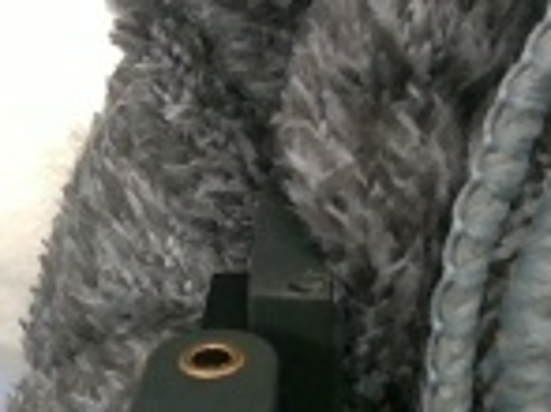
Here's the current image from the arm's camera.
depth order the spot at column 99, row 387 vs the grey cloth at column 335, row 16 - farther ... spot at column 99, row 387
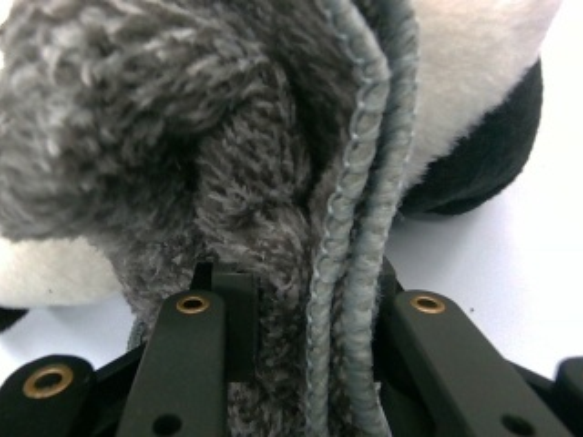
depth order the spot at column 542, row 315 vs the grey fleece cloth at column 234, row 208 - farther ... spot at column 542, row 315
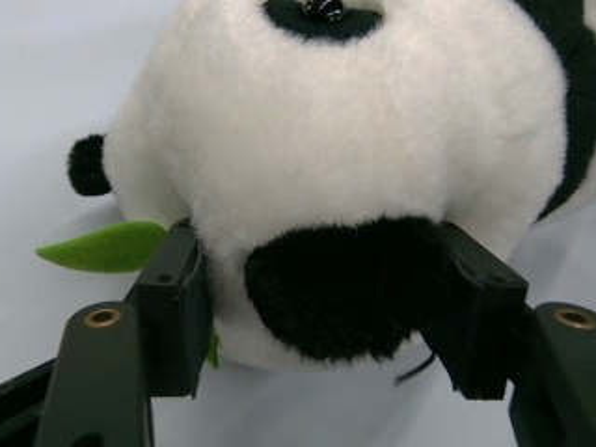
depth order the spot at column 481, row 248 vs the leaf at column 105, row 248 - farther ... leaf at column 105, row 248
